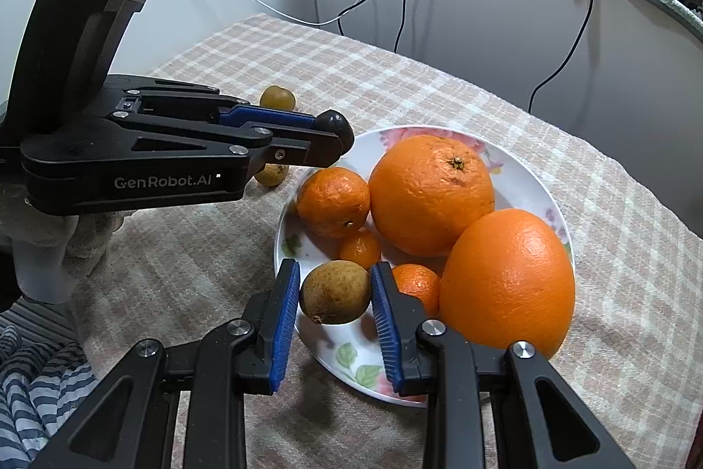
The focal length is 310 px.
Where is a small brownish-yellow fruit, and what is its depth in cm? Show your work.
Position in the image: (335, 292)
Edge pixels: (335, 260), (335, 324)
Apparent span = 324 − 260 = 64 px
Real span ≈ 2.5 cm
Depth = focal length × real span ÷ apparent span = 310 × 2.5 ÷ 64 = 12.1 cm
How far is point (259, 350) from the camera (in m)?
0.072
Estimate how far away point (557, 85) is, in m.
0.331
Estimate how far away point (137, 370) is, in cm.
5.4
